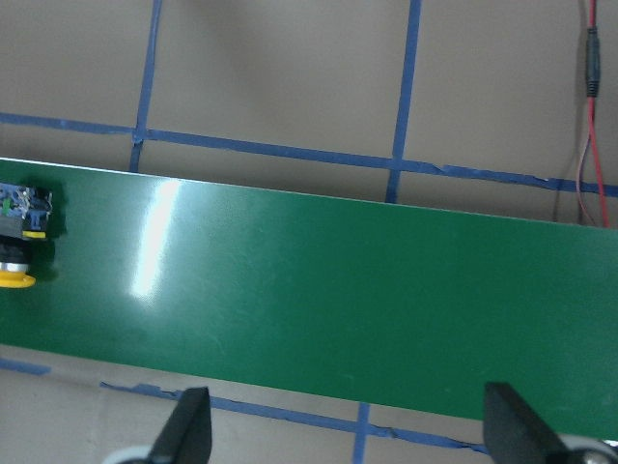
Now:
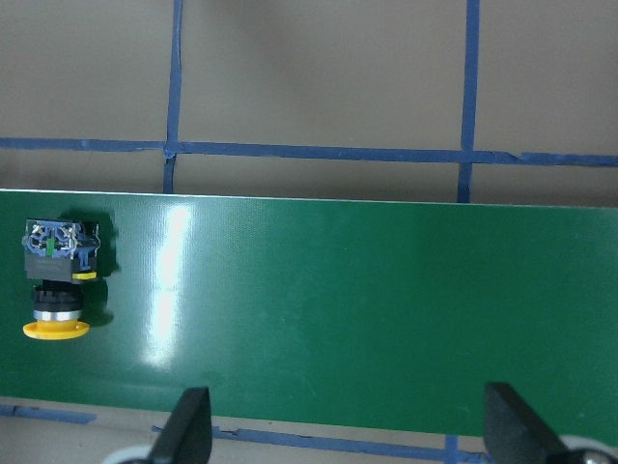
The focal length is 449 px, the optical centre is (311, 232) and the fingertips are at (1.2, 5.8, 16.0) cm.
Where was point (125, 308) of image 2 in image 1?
[70, 268]
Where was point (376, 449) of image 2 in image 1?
[297, 417]
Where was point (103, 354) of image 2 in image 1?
[47, 306]
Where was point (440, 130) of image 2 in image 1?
[375, 139]
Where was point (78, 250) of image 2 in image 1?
[30, 212]
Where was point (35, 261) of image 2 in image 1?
out of view
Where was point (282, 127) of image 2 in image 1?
[238, 124]
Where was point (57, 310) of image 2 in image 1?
[7, 261]
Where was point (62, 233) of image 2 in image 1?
[17, 195]
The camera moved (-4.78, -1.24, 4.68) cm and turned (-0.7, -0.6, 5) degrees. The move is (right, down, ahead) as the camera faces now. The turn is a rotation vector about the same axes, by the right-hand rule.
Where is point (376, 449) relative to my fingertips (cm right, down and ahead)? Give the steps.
In image 1: (297, 417)
Lens distortion: small
With the camera's turn undone = (297, 417) rotated by (0.7, 0.6, -5) degrees = (318, 411)
Disparity in x = 318 - 376 = -58 px
Pixels from centre = 318 - 311 = 7 px
Depth = (focal length × move right - pixels from centre × move ahead) / disparity = (449 × (-4.78) - 7 × 4.68) / (-58) = (-2146.22 - 32.76) / (-58) = -2178.98 / (-58) = 37.6 cm
Right of the camera = (x - centre x) × depth / focal length = (376 - 311) × 37.6 / 449 = 5.4 cm
Down from the camera = (y - centre y) × depth / focal length = (449 - 232) × 37.6 / 449 = 18.2 cm
From the fingertips = (right, down, depth) - fingertips = (5.4, 18.2, 37.6) - (1.2, 5.8, 16.0) = (4.2, 12.4, 21.6) cm
If I closed now, would that point be between the fingertips? no
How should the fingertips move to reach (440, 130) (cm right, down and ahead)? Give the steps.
In image 1: (375, 139)
Lens distortion: small
With the camera's turn undone = (375, 139) rotated by (0.7, 0.6, -5) degrees = (371, 128)
Disparity in x = 371 - 440 = -69 px
Pixels from centre = 371 - 311 = 60 px
Depth = (focal length × move right - pixels from centre × move ahead) / disparity = (449 × (-4.78) - 60 × 4.68) / (-69) = (-2146.22 - 280.8) / (-69) = -2427.02 / (-69) = 35.2 cm
Right of the camera = (x - centre x) × depth / focal length = (440 - 311) × 35.2 / 449 = 10.1 cm
Down from the camera = (y - centre y) × depth / focal length = (130 - 232) × 35.2 / 449 = -8.0 cm
From the fingertips = (right, down, depth) - fingertips = (10.1, -8.0, 35.2) - (1.2, 5.8, 16.0) = (8.9, -13.8, 19.2) cm
If I closed now, would that point be between the fingertips? no
